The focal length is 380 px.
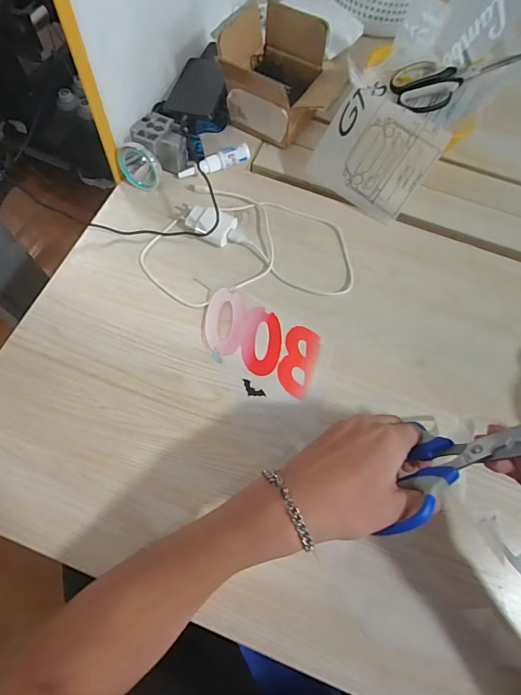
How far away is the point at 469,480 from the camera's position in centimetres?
40.7

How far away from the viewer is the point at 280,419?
1.372 ft

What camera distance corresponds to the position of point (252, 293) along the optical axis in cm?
47.1

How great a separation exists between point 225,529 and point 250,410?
15.4 centimetres

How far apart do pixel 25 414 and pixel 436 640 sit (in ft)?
1.507

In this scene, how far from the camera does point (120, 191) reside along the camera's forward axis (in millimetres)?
528

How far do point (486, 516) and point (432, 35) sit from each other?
0.650 metres

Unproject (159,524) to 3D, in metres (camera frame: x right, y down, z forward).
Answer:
(-0.099, 0.172, 0.373)

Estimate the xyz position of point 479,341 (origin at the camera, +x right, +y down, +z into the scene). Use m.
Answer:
(0.271, -0.008, 0.476)

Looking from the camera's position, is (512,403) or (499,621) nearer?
(499,621)

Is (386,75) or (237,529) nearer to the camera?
(237,529)

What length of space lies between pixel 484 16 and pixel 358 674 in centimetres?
82.5

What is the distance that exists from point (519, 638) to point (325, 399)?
0.283 metres

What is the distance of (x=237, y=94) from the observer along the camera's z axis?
538 millimetres

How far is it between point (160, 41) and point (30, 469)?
1.818 feet

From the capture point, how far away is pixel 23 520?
364 mm

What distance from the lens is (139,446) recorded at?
397 mm

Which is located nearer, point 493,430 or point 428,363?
point 493,430

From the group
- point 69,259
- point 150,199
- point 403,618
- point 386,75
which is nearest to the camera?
point 403,618

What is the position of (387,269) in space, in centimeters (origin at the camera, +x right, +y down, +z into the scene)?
(16.1, -9.9, 48.6)

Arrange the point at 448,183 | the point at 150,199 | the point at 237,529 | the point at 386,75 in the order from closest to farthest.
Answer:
the point at 237,529, the point at 150,199, the point at 386,75, the point at 448,183

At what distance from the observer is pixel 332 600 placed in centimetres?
36.0

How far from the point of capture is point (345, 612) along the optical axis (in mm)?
360
